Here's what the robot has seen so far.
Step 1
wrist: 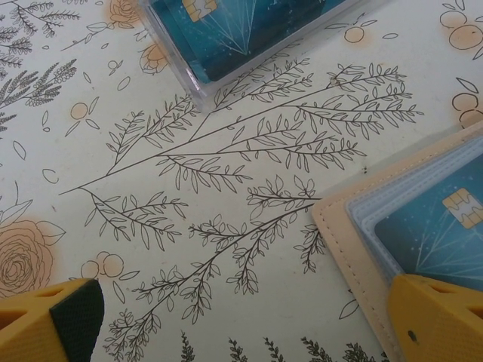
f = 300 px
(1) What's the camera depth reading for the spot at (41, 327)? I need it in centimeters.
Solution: 6.8 centimetres
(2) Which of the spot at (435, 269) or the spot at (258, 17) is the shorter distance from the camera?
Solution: the spot at (435, 269)
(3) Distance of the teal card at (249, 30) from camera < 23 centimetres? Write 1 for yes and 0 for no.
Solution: 1
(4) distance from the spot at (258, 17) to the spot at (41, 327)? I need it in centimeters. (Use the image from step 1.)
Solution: 12.2 centimetres
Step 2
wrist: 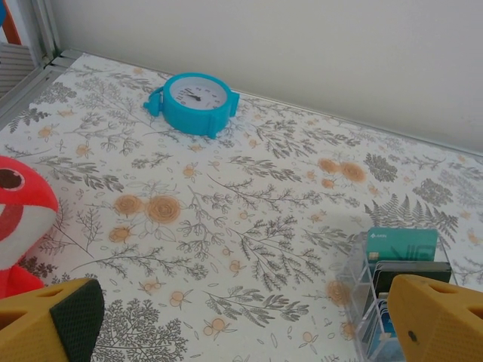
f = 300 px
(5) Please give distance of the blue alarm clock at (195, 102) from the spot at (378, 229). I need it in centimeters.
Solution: 30.3 centimetres
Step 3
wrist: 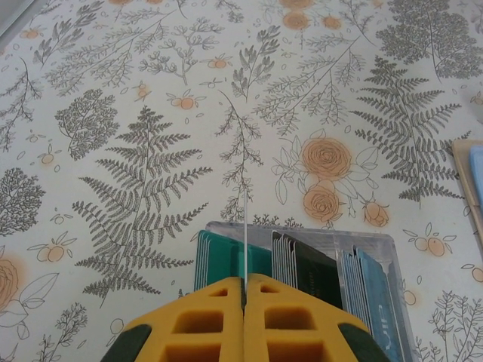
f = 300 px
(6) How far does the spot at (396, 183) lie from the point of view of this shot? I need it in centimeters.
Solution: 22.8 centimetres
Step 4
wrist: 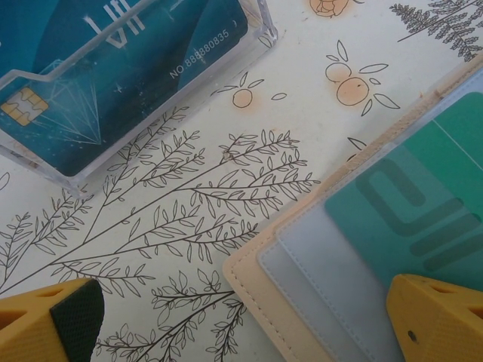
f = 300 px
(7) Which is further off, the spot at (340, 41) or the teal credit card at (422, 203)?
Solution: the spot at (340, 41)
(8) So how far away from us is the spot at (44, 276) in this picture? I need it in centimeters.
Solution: 11.6 centimetres
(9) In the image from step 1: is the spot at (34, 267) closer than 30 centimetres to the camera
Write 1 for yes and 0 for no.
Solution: 1
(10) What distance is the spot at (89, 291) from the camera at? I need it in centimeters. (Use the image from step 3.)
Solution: 19.0 centimetres
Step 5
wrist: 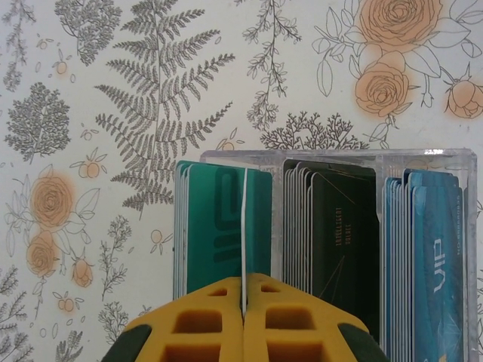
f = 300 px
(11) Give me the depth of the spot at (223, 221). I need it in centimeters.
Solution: 11.4 centimetres
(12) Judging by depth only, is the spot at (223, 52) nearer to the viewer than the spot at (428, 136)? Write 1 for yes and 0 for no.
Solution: 0
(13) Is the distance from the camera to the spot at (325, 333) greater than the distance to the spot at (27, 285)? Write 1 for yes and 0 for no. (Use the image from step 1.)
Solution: 0
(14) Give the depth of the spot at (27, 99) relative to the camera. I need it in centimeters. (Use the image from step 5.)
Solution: 22.6 centimetres
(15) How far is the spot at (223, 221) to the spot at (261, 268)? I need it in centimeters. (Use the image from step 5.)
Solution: 2.3 centimetres
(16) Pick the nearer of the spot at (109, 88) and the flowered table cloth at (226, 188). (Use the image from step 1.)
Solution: the flowered table cloth at (226, 188)
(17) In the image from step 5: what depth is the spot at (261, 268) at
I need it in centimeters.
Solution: 11.3 centimetres
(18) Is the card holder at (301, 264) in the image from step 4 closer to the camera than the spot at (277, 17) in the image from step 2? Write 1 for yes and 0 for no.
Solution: 1
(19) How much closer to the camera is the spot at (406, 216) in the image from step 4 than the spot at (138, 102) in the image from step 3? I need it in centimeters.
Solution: 17.2 centimetres
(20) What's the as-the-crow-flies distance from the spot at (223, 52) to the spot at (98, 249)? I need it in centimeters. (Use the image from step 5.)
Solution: 15.6 centimetres
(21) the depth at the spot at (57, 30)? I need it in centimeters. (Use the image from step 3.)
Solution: 31.2 centimetres
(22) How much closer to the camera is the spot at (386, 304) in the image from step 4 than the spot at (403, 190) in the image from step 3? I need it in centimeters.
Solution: 13.0 centimetres
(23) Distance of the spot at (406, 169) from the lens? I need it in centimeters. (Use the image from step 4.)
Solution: 9.4 centimetres
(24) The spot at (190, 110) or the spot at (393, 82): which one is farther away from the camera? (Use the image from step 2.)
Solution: the spot at (393, 82)
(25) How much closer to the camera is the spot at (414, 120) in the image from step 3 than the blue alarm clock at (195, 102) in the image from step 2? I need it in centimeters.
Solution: 19.0 centimetres
